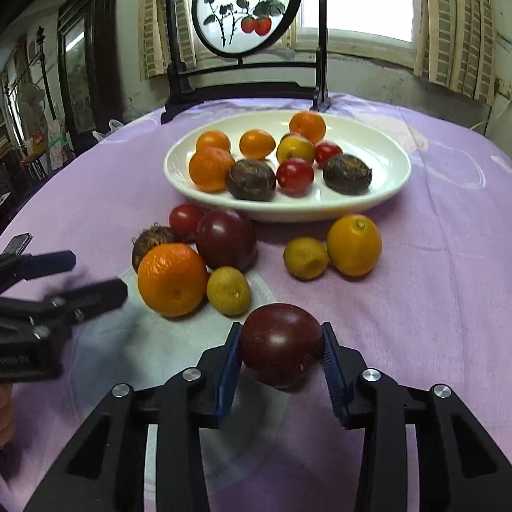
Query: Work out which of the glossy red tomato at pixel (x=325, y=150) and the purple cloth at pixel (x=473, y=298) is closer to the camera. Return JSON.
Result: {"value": "purple cloth"}
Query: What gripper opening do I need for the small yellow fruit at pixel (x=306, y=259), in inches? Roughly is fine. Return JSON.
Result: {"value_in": 1}
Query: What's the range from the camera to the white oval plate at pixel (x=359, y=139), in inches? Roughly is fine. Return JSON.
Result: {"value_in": 11}
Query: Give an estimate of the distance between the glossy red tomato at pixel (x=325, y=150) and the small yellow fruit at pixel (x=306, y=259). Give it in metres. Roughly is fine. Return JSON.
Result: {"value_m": 0.14}
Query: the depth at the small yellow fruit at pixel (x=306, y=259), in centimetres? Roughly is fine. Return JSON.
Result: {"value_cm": 14}
